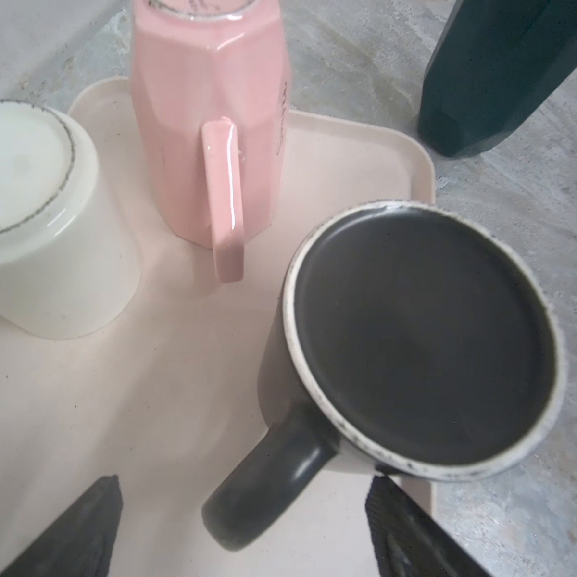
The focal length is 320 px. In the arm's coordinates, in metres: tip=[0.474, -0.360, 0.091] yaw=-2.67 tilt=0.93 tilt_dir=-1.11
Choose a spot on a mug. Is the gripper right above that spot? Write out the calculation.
Mug: at (414, 367)
Spot straight below the gripper: (245, 485)
Error right in the image ≈ 0.046 m
Error up in the image ≈ 0.027 m
Image right, in the arm's axes = (cos(yaw), sin(yaw)) = (cos(-2.67), sin(-2.67)) = (-0.891, -0.454)
Image up, in the arm's axes = (-sin(yaw), cos(yaw)) = (0.454, -0.891)
Move = error right * image right + error up * image up = 0.046 * (-0.891, -0.454) + 0.027 * (0.454, -0.891) = (-0.029, -0.045) m
Target = tip + move = (0.474, -0.360) + (-0.029, -0.045) = (0.445, -0.405) m
Distance to move = sqrt((-0.029)^2 + (-0.045)^2) = 0.054 m
Lined up (within 0.02 m)? 0.054 >= 0.02, so no
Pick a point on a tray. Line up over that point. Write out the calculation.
Tray: at (13, 415)
Spot straight below the gripper: (245, 485)
Error right in the image ≈ -0.119 m
Error up in the image ≈ 0.029 m
Image right, in the arm's axes = (cos(yaw), sin(yaw)) = (cos(-2.67), sin(-2.67)) = (-0.891, -0.454)
Image up, in the arm's axes = (-sin(yaw), cos(yaw)) = (0.454, -0.891)
Move = error right * image right + error up * image up = -0.119 * (-0.891, -0.454) + 0.029 * (0.454, -0.891) = (0.119, 0.028) m
Target = tip + move = (0.474, -0.360) + (0.119, 0.028) = (0.593, -0.332) m
Distance to move = sqrt(0.119^2 + 0.028^2) = 0.122 m
Lined up before moving (within 0.02 m)? 0.122 >= 0.02, so no
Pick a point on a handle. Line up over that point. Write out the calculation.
Handle: at (218, 131)
Spot straight below the gripper: (245, 485)
Error right in the image ≈ -0.011 m
Error up in the image ≈ 0.122 m
Image right, in the arm's axes = (cos(yaw), sin(yaw)) = (cos(-2.67), sin(-2.67)) = (-0.891, -0.454)
Image up, in the arm's axes = (-sin(yaw), cos(yaw)) = (0.454, -0.891)
Move = error right * image right + error up * image up = -0.011 * (-0.891, -0.454) + 0.122 * (0.454, -0.891) = (0.065, -0.104) m
Target = tip + move = (0.474, -0.360) + (0.065, -0.104) = (0.539, -0.464) m
Distance to move = sqrt(0.065^2 + (-0.104)^2) = 0.123 m
Lined up before moving (within 0.02 m)? 0.123 >= 0.02, so no
